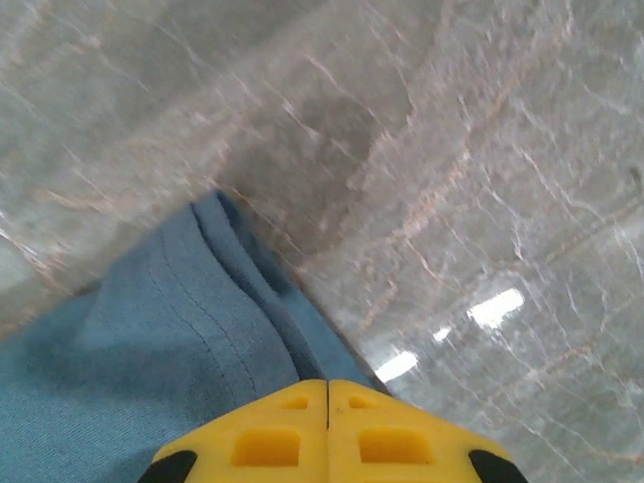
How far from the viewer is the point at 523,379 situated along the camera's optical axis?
0.150m

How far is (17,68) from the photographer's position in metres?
0.128

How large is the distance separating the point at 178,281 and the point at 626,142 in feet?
0.472

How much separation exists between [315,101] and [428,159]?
0.038m

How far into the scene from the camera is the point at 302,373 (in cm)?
13.9

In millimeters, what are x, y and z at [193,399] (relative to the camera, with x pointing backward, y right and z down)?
(-137, -39, 48)

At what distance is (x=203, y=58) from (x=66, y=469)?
130 millimetres

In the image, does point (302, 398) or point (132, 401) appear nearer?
point (302, 398)

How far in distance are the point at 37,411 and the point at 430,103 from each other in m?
0.150

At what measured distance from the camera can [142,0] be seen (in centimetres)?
12.4

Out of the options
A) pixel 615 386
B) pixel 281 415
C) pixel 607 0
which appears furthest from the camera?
pixel 615 386

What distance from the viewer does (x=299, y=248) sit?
0.459 feet

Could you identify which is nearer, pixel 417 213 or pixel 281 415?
pixel 281 415

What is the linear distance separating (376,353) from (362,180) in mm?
57

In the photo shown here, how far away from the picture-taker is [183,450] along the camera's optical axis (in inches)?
2.55

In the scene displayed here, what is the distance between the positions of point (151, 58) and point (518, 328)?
0.466 ft

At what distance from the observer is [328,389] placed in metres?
0.085

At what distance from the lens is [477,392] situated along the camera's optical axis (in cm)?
15.1

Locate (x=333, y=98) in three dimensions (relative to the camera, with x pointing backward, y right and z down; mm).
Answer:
(-130, 4, -42)

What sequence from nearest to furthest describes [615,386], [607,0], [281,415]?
[281,415] → [607,0] → [615,386]

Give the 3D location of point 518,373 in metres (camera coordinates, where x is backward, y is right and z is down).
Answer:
(-0.149, 0.067, 0.045)

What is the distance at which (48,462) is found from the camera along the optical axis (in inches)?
5.32
